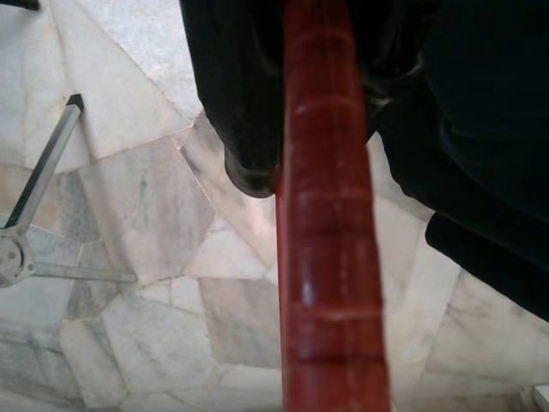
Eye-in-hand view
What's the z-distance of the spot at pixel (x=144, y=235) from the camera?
I'd estimate 803 mm.

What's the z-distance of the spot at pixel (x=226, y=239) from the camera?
I'd estimate 797 mm.

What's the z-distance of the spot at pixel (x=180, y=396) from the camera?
I'd estimate 931 mm.

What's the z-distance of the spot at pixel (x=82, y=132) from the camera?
I'd estimate 734 mm.

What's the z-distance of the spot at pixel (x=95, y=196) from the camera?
I'd estimate 779 mm.

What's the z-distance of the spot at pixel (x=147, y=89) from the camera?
I'd estimate 702 mm.

